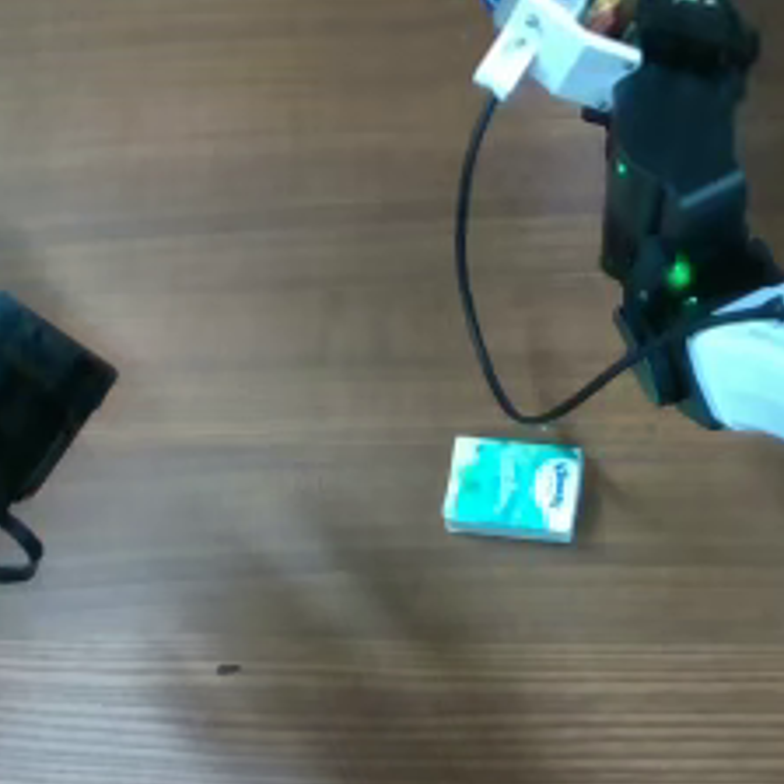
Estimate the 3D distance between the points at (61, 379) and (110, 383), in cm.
2.1
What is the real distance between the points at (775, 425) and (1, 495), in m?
0.340
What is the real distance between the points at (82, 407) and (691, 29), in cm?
35.7
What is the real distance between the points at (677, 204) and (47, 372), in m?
0.288
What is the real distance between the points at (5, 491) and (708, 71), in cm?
41.6
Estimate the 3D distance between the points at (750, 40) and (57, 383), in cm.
38.7
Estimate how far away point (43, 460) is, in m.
0.673
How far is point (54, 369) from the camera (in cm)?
68.7
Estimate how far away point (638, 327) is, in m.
0.798
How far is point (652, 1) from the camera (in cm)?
80.2
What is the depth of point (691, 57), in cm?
82.5
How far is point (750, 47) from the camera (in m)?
0.813
